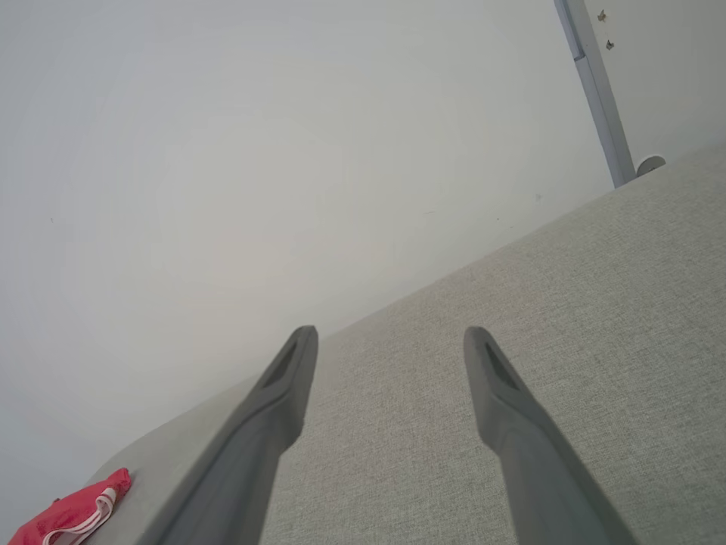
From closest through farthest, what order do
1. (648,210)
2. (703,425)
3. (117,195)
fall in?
1. (703,425)
2. (648,210)
3. (117,195)

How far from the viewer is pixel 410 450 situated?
25.2 cm

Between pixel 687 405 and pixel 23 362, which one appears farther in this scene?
pixel 23 362

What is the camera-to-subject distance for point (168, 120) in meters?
0.521

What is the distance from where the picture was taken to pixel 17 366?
0.760 meters

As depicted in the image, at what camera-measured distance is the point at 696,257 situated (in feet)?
0.769

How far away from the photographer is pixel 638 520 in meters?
0.152

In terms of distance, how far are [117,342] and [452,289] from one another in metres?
0.652

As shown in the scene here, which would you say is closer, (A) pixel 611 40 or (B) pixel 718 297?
(B) pixel 718 297

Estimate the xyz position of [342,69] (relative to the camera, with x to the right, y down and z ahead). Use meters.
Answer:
(-0.026, -0.259, 0.475)

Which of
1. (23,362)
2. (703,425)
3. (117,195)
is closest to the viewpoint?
(703,425)

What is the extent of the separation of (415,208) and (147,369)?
0.596 metres

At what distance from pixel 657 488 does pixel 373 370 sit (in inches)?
8.91

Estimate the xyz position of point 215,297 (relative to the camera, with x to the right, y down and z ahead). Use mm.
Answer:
(-252, 42, 651)

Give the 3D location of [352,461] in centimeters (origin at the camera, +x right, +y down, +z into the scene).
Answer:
(-0.8, 13.9, 27.5)

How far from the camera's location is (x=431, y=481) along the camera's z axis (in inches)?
8.86

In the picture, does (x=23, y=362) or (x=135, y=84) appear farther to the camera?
(x=23, y=362)

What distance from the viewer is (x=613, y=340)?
0.222m

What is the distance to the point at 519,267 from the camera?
13.37 inches

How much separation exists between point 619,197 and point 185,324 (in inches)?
26.73

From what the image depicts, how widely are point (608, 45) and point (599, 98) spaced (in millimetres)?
67

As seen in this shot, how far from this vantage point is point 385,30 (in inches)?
17.81

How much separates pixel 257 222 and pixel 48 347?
514mm
